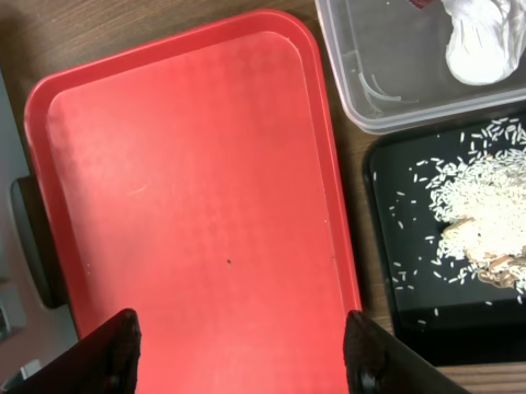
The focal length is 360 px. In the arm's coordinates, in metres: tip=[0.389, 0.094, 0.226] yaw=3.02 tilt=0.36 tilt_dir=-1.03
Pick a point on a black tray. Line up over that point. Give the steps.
Black tray: at (505, 332)
Going straight down, the gripper lands at: (301, 198)
Error right in the picture ≈ 0.170 m
Error up in the picture ≈ -0.102 m
Picture right, in the arm's axes = (cos(yaw), sin(yaw)) = (cos(3.02), sin(3.02)) = (-0.993, 0.121)
Picture up, in the arm's axes = (-sin(yaw), cos(yaw)) = (-0.121, -0.993)
Move = error right * picture right + error up * picture up = 0.170 * (-0.993, 0.121) + (-0.102) * (-0.121, -0.993) = (-0.156, 0.122) m
Target = tip + move = (0.389, 0.094) + (-0.156, 0.122) = (0.233, 0.216) m
Length of the move = sqrt((-0.156)^2 + 0.122^2) = 0.198 m
Already lined up (within 0.02 m)? 0.198 >= 0.02, so no
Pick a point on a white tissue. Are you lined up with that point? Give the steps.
White tissue: at (491, 22)
Going straight down, the gripper lands at: (301, 198)
Error right in the picture ≈ 0.122 m
Error up in the picture ≈ 0.128 m
Picture right, in the arm's axes = (cos(yaw), sin(yaw)) = (cos(3.02), sin(3.02)) = (-0.993, 0.121)
Picture up, in the arm's axes = (-sin(yaw), cos(yaw)) = (-0.121, -0.993)
Move = error right * picture right + error up * picture up = 0.122 * (-0.993, 0.121) + 0.128 * (-0.121, -0.993) = (-0.137, -0.112) m
Target = tip + move = (0.389, 0.094) + (-0.137, -0.112) = (0.252, -0.018) m
Length of the move = sqrt((-0.137)^2 + (-0.112)^2) = 0.177 m
Lined up (within 0.02 m)? 0.177 >= 0.02, so no
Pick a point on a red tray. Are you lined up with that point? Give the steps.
Red tray: at (180, 129)
Going straight down, the gripper lands at: (301, 198)
Error right in the picture ≈ -0.114 m
Error up in the picture ≈ 0.062 m
Picture right, in the arm's axes = (cos(yaw), sin(yaw)) = (cos(3.02), sin(3.02)) = (-0.993, 0.121)
Picture up, in the arm's axes = (-sin(yaw), cos(yaw)) = (-0.121, -0.993)
Move = error right * picture right + error up * picture up = -0.114 * (-0.993, 0.121) + 0.062 * (-0.121, -0.993) = (0.106, -0.075) m
Target = tip + move = (0.389, 0.094) + (0.106, -0.075) = (0.495, 0.019) m
Length of the move = sqrt(0.106^2 + (-0.075)^2) = 0.130 m
Lined up (within 0.02 m)? 0.130 >= 0.02, so no
